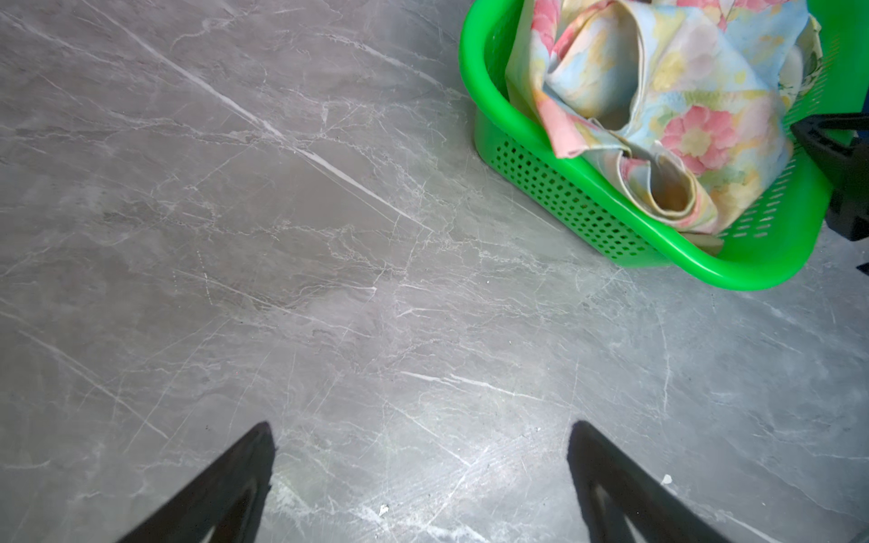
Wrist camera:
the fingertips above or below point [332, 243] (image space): below
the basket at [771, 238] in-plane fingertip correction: 26.3 centimetres to the right / 0.3 centimetres up
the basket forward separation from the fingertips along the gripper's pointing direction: 14.8 centimetres
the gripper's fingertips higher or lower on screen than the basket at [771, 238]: lower
